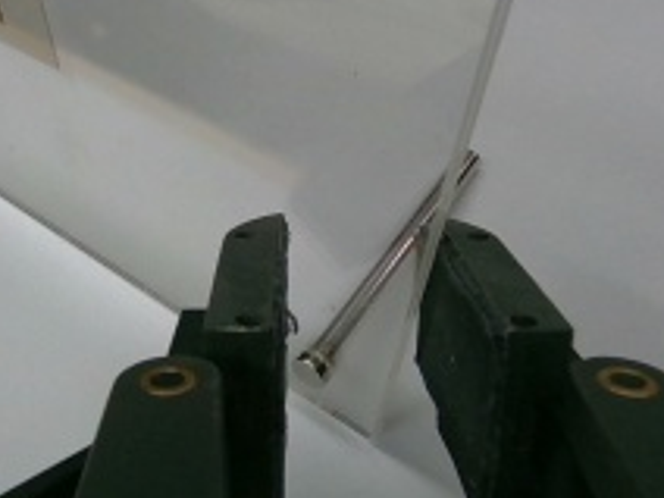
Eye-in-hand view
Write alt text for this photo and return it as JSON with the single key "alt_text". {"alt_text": "Two dark gripper jaws open on either side of a shiny metal rod and a clear plastic sheet, against a pale surface."}
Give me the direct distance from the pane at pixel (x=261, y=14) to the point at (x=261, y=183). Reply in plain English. Best guess: 55 millimeters.
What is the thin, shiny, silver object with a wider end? It is a slim metal rod or pin with a wider cap at one end.
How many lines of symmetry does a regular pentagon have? A regular pentagon has five lines of symmetry.
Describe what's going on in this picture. A robot gripper with dark jaws is held open around a metal rod that lies by the edge of a transparent sheet on a whitish surface.
